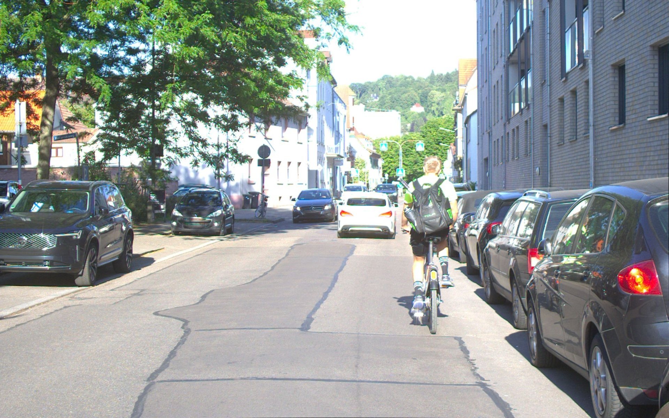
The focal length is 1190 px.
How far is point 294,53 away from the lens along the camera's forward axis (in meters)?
34.7

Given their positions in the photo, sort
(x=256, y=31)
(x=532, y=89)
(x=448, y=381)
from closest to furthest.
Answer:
(x=448, y=381) < (x=256, y=31) < (x=532, y=89)

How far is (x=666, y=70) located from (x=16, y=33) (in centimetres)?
1319

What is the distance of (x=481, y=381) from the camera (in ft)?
31.4

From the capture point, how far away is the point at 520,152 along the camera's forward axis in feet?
175

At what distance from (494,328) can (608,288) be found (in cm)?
582

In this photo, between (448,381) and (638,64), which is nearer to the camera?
(448,381)

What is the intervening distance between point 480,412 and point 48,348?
5.18 m

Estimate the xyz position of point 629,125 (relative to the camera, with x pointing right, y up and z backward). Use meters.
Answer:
(6.00, 1.58, -24.05)

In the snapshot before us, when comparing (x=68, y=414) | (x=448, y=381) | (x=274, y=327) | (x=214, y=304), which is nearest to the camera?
(x=68, y=414)

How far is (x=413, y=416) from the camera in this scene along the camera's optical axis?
801 cm

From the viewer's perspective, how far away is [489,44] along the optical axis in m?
74.7

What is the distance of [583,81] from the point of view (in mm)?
30041

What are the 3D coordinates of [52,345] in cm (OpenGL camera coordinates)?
(-279, -139, -1190)

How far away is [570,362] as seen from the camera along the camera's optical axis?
29.6 ft

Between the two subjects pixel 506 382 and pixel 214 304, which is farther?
pixel 214 304

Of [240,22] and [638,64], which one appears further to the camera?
[240,22]

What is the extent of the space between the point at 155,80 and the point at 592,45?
17960mm

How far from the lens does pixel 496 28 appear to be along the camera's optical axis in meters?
70.7

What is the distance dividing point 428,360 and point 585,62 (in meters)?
21.7

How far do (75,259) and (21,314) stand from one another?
384 centimetres

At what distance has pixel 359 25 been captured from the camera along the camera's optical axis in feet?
106

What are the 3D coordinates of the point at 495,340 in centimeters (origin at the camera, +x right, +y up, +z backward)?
(168, -139, -1227)
